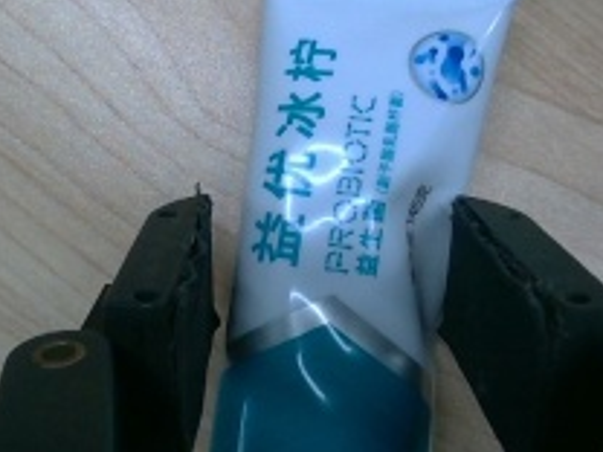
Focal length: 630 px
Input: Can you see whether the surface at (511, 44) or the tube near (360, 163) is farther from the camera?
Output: the surface at (511, 44)
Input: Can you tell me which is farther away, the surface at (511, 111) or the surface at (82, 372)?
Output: the surface at (511, 111)
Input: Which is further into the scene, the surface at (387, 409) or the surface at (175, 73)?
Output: the surface at (175, 73)
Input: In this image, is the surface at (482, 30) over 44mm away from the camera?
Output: yes
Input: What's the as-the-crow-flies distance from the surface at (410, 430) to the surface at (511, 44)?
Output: 74mm
